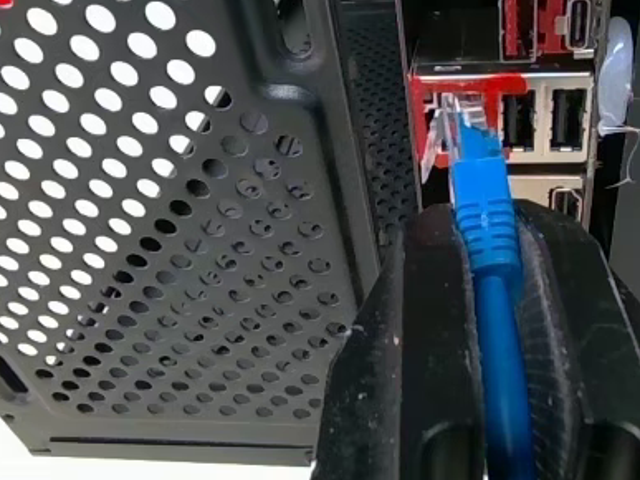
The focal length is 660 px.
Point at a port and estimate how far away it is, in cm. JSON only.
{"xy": [566, 100], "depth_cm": 11.8}
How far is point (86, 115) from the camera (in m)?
0.123
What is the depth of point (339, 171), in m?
0.127
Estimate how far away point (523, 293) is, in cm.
7.9
